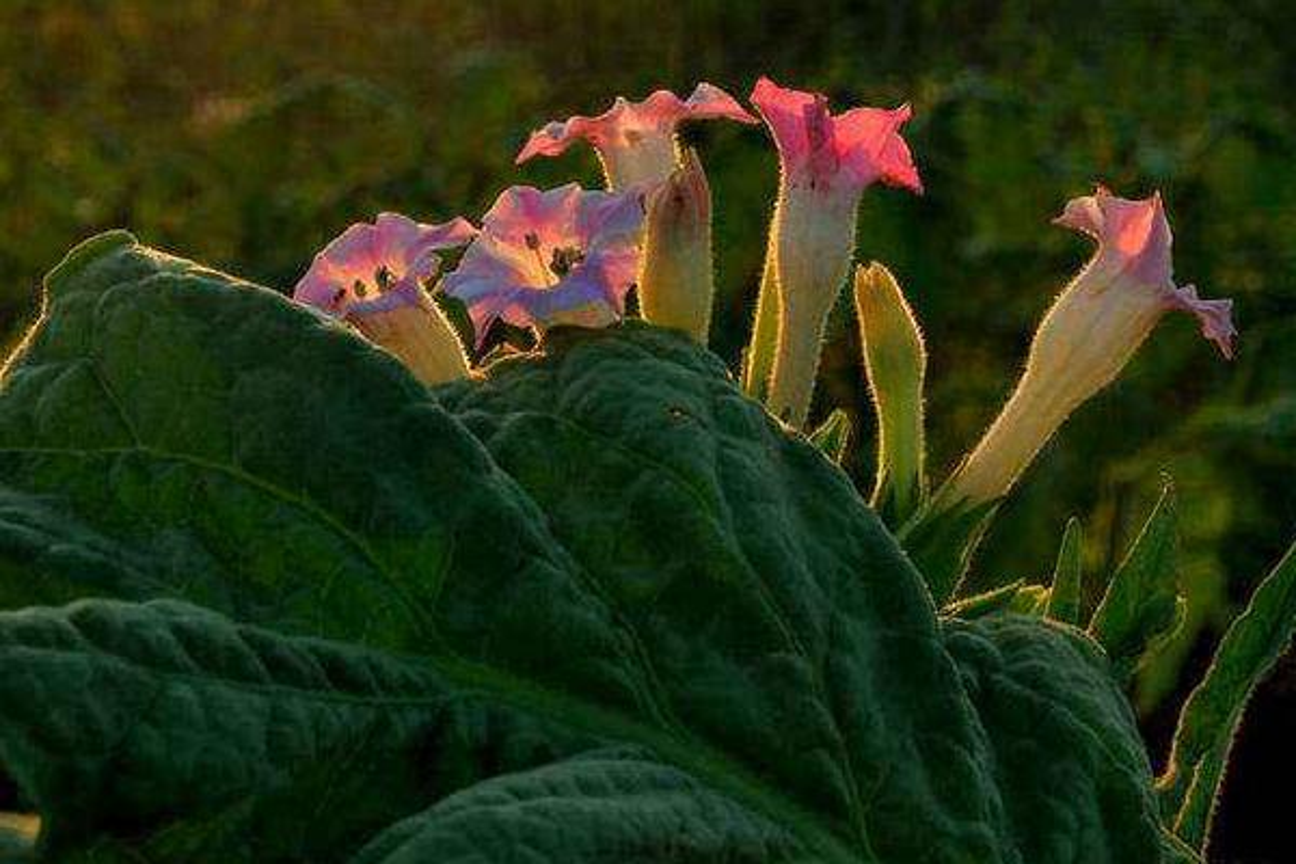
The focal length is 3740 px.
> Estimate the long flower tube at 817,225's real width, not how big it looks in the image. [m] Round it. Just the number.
0.02
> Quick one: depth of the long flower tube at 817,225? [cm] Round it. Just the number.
54
